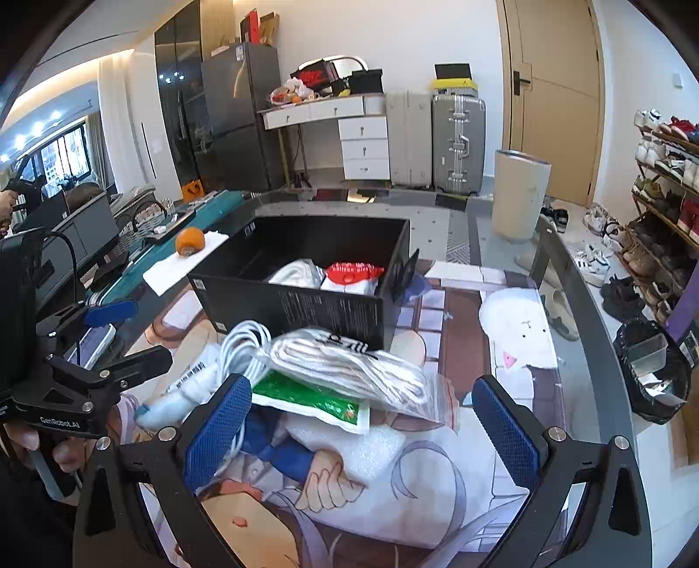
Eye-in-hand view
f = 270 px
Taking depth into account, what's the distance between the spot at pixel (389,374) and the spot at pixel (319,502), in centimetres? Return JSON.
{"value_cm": 9.4}
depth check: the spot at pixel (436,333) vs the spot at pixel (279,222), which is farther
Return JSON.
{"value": "spot at pixel (279,222)"}
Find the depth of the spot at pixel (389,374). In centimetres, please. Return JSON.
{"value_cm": 14.4}
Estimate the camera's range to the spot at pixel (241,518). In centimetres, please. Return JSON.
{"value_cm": 11.7}
